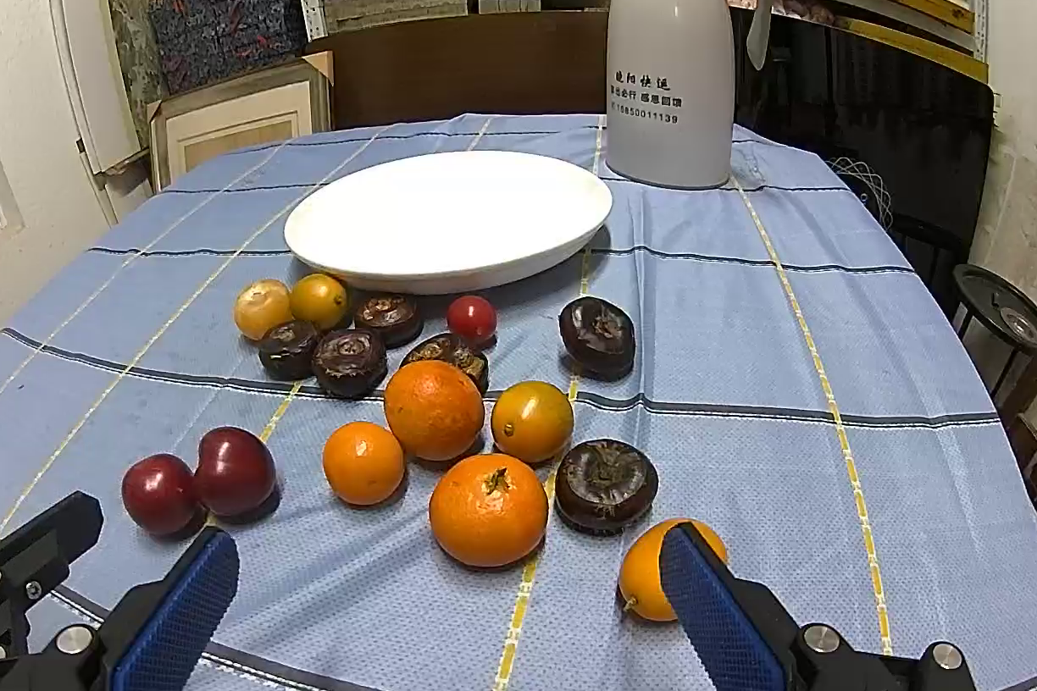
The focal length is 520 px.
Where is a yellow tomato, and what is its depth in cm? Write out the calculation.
Location: (534, 414)
Edges: (495, 405), (569, 435)
Apparent size = √((569 - 495)² + (435 - 405)²) = 80 px
Actual size ≈ 3.4 cm
Distance = focal length · actual size / apparent size = 520 · 3.4 / 80 = 22.1 cm
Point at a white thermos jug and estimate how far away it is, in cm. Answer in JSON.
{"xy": [670, 40], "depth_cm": 37.1}
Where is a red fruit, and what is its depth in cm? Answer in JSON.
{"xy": [158, 487], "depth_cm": 20.6}
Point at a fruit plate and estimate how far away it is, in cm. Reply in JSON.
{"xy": [435, 223], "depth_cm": 41.9}
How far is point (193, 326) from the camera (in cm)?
36.3
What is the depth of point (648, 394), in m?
0.26
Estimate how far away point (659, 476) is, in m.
0.22
